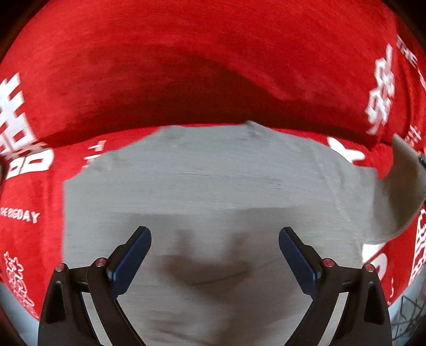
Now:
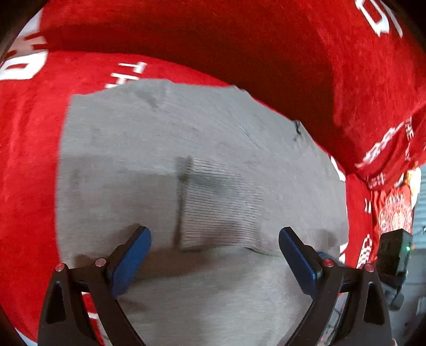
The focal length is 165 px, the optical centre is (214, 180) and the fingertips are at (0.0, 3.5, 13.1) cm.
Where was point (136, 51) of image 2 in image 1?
[99, 133]
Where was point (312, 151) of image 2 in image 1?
[279, 145]
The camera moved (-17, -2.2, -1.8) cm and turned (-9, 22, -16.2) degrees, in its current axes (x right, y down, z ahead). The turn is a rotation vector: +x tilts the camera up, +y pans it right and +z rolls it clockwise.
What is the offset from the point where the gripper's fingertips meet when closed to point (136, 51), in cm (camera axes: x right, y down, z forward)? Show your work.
In image 1: (99, 133)
Lens distortion: too large to triangulate
Depth by eye ~ 15.4 cm
Right of the camera ~ -10.7 cm
Down from the camera ~ -17.7 cm
Offset = (right, down, depth) - fingertips = (-10.7, -17.7, 15.4) - (0.0, 3.5, 13.1) = (-10.7, -21.2, 2.3) cm
If I closed now, would that point be between the fingertips? no
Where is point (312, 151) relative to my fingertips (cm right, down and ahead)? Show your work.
In image 1: (279, 145)
Lens distortion: too large to triangulate
Depth by eye ~ 27.4 cm
Right of the camera ~ 19.0 cm
Down from the camera ~ -5.6 cm
Offset = (right, down, depth) - fingertips = (19.0, -5.6, 27.4) - (0.0, 3.5, 13.1) = (19.0, -9.1, 14.3) cm
If I closed now, would that point be between the fingertips? no
